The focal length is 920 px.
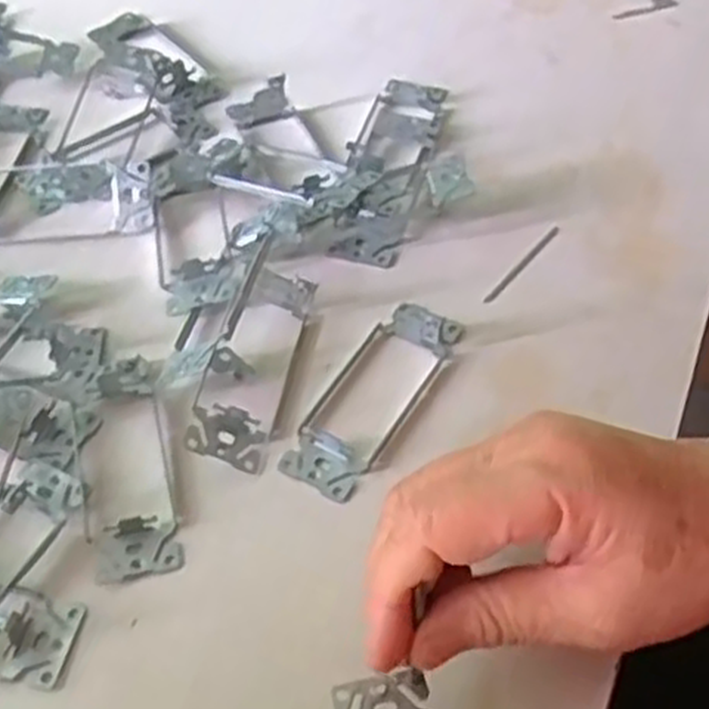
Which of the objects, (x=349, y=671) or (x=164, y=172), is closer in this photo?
(x=349, y=671)

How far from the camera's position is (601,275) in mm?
438

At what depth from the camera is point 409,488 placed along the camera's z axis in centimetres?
29.9

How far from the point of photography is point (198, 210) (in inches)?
18.70

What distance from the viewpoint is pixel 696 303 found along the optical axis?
424 mm

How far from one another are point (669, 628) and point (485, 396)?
152 millimetres

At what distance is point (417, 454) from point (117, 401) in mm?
133

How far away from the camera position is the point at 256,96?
51.3 cm

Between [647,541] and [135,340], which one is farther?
[135,340]

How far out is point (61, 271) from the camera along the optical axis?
0.46m

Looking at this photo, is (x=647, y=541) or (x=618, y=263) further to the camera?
(x=618, y=263)

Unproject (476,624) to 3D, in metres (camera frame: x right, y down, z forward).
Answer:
(0.039, 0.086, 0.288)

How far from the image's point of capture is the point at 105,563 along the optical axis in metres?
0.36

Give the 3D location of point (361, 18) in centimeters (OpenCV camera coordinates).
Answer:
(0.4, -20.5, 57.7)

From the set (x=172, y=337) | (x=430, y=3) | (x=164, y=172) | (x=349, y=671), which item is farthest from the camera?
(x=430, y=3)

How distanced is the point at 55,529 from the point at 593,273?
0.874ft

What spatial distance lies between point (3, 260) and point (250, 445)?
0.557 ft

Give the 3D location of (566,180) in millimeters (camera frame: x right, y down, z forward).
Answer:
(110, -89, 480)

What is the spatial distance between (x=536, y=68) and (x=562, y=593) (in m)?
0.36

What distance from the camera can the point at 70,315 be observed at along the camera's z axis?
1.446 ft

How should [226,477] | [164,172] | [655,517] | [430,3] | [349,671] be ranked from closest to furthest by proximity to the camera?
[655,517] < [349,671] < [226,477] < [164,172] < [430,3]

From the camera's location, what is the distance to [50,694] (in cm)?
33.0

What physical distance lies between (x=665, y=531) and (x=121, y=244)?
0.31 metres
